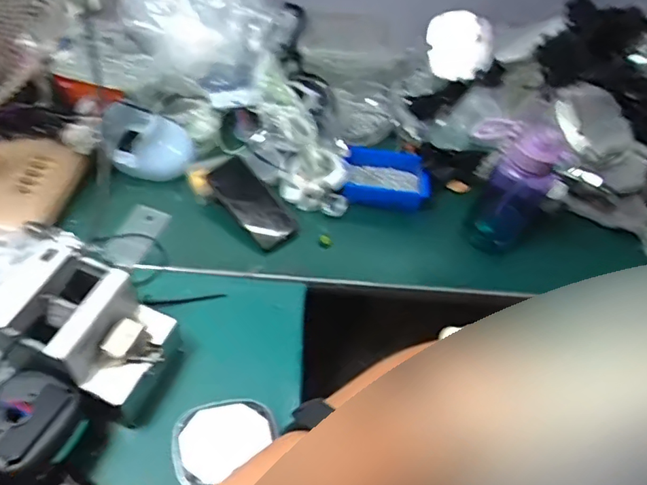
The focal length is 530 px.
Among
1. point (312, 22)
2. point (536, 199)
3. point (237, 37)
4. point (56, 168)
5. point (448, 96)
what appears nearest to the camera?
point (56, 168)

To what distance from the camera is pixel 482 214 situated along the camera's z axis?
3.164ft

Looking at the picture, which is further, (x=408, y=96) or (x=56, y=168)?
(x=408, y=96)

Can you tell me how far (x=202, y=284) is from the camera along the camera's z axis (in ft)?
2.513

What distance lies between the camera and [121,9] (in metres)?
1.003

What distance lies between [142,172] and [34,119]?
0.193 metres

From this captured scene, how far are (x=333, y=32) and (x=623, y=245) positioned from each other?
2.609 feet

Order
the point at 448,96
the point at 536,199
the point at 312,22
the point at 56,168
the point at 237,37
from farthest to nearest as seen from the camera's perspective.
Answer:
the point at 312,22
the point at 448,96
the point at 237,37
the point at 536,199
the point at 56,168

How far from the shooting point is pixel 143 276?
758 millimetres

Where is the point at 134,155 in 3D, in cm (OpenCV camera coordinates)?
(-32.4, -14.8, 87.9)

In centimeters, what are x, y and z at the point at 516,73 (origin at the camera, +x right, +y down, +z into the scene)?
(35.9, -31.7, 101.8)

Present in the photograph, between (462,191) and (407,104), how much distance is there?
8.65 inches

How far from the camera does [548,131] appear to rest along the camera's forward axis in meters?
0.761

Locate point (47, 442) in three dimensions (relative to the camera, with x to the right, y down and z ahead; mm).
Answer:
(-289, 210, 533)

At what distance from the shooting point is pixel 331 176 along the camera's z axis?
881 millimetres

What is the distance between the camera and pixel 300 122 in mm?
941

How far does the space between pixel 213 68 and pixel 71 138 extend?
1.034 feet

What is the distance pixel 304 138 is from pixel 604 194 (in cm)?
51.4

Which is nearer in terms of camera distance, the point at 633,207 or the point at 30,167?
the point at 30,167

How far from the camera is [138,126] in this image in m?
0.909

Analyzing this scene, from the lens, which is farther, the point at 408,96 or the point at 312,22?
the point at 312,22

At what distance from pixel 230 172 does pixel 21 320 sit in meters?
0.404

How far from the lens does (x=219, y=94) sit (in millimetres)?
988
